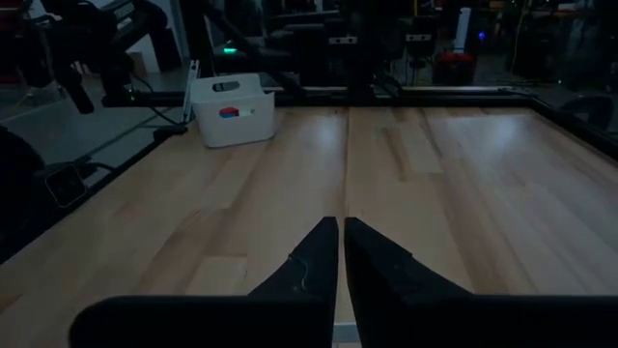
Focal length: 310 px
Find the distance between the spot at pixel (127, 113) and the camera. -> In camera coordinates, the spot at pixel (127, 113) has a depth of 73.2 cm.
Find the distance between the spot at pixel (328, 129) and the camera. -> Measured from the camera, the spot at pixel (328, 129) is 59.4 cm away.
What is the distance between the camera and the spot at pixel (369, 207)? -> From the lens, the spot at pixel (369, 207) is about 36.9 cm away.
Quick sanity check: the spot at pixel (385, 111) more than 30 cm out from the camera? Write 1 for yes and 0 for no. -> 1
